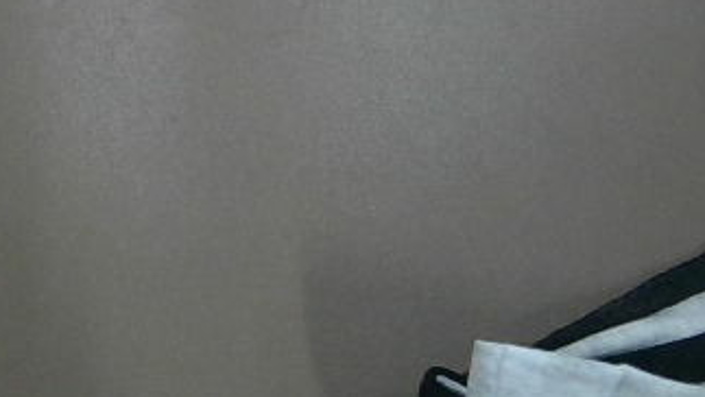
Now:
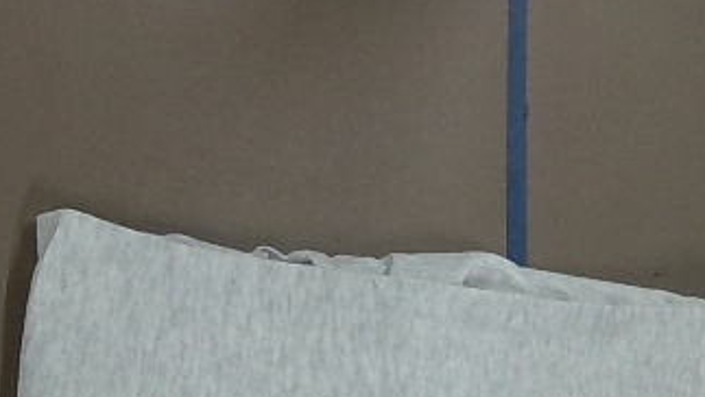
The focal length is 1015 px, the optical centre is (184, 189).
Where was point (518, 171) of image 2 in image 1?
out of view
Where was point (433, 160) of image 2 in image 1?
out of view
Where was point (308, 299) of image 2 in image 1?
out of view
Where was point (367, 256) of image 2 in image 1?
out of view
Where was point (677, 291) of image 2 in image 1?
out of view
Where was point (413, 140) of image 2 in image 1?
out of view
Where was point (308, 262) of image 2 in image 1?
out of view
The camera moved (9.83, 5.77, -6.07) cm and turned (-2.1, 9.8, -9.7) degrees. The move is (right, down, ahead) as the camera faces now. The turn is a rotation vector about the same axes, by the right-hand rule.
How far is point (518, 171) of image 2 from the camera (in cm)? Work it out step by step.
Match in image 1: out of view, so can't triangulate
Depth ≈ 39.9 cm
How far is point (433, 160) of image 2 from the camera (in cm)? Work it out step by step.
Match in image 1: out of view, so can't triangulate
Depth ≈ 38.3 cm
